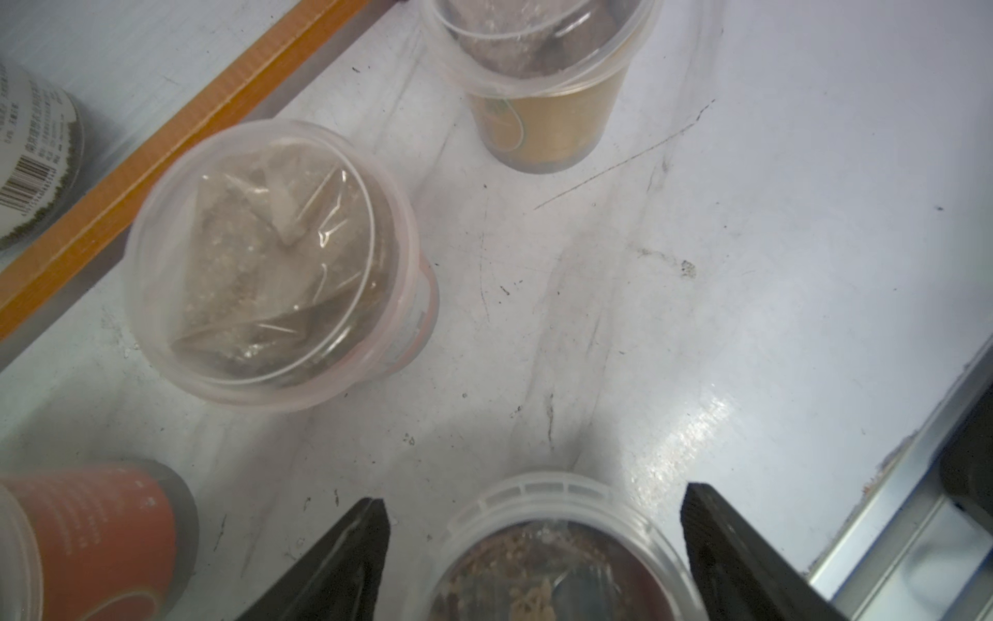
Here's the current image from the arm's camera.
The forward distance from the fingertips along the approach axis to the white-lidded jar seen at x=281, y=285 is 19 mm.
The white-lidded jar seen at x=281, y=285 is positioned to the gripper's left.
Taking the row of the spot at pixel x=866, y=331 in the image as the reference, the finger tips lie below it.
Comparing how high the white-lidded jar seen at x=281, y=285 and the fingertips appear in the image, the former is higher.
